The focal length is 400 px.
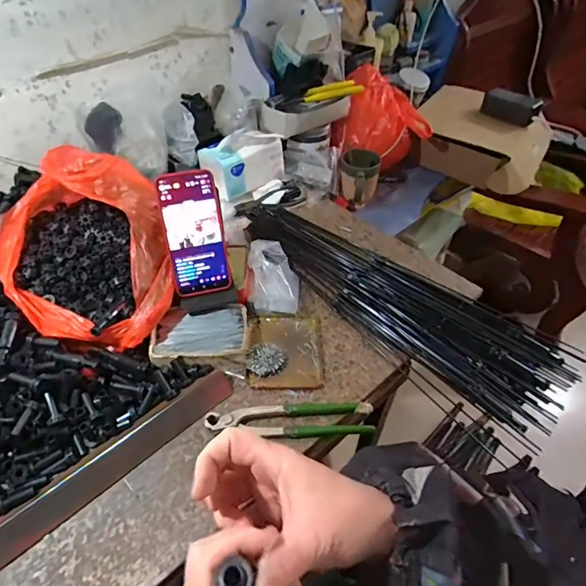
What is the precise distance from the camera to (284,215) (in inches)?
29.57

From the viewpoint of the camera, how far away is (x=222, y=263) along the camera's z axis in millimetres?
563

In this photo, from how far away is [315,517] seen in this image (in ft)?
0.764

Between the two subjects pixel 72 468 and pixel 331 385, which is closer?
pixel 72 468

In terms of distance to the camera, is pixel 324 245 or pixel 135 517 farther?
pixel 324 245

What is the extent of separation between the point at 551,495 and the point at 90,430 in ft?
1.503

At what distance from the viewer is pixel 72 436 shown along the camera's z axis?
1.526ft

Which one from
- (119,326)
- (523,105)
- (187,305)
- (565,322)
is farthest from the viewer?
(565,322)

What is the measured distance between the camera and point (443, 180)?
1.063 meters

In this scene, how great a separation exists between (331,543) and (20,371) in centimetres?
42.0

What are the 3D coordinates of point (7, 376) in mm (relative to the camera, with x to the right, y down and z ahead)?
(-333, 97, 458)

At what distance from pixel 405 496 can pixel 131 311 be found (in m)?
0.385

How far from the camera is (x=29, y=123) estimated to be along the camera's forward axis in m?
0.664

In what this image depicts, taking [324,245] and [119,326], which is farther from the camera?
[324,245]

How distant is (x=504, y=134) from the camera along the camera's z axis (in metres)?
1.108

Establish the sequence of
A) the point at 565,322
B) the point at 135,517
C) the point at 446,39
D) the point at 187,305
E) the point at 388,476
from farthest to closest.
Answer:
the point at 565,322
the point at 446,39
the point at 187,305
the point at 135,517
the point at 388,476

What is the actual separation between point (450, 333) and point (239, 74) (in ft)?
2.255

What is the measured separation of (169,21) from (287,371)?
669mm

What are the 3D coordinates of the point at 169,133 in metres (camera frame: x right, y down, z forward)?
(-0.239, -0.307, 0.758)

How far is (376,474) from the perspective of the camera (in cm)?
29.0

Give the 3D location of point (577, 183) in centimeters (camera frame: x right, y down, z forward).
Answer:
(106.8, -41.6, 156.9)

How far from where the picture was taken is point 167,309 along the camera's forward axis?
537 millimetres

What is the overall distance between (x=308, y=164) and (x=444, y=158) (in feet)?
1.274
